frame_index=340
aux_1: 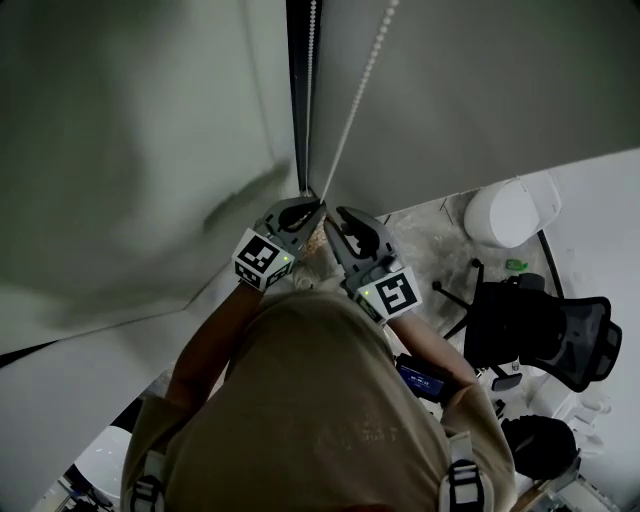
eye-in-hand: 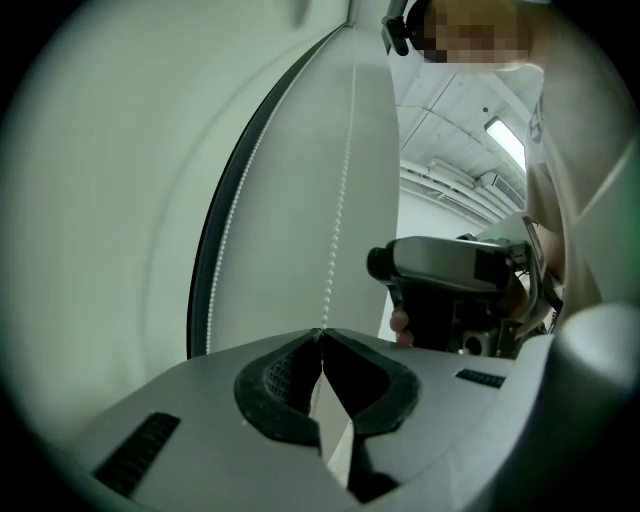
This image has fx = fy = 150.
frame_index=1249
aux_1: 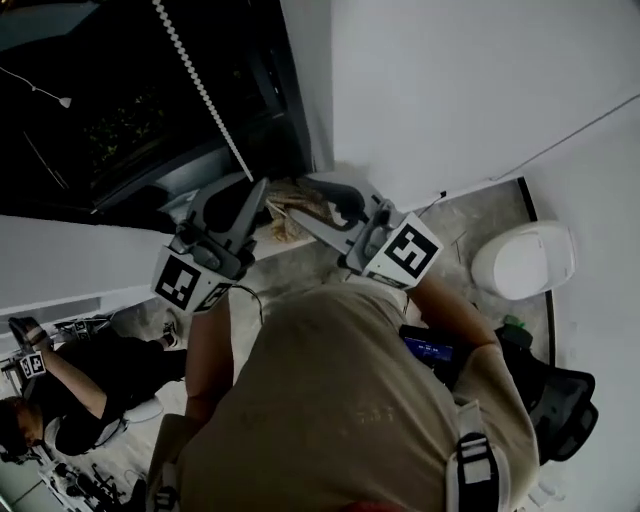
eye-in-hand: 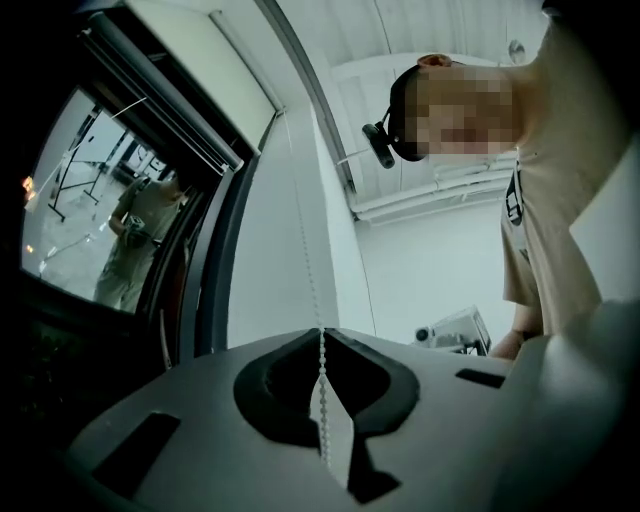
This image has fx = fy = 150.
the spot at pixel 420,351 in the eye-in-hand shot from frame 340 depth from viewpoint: 6.2 cm
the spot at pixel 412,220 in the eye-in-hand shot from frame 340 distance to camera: 191.8 cm
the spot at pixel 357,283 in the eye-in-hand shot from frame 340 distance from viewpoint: 19.7 cm
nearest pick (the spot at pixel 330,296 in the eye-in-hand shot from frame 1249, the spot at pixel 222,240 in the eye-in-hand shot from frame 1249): The spot at pixel 330,296 in the eye-in-hand shot from frame 1249
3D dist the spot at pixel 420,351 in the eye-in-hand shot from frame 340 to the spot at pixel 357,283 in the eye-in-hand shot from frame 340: 13.5 cm
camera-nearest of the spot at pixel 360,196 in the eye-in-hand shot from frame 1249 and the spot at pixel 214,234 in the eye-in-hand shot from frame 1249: The spot at pixel 214,234 in the eye-in-hand shot from frame 1249
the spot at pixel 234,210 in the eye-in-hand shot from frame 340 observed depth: 18.9 cm
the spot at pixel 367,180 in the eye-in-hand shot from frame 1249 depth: 173.0 cm
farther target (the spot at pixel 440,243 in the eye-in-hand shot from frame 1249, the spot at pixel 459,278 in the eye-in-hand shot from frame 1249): The spot at pixel 440,243 in the eye-in-hand shot from frame 1249
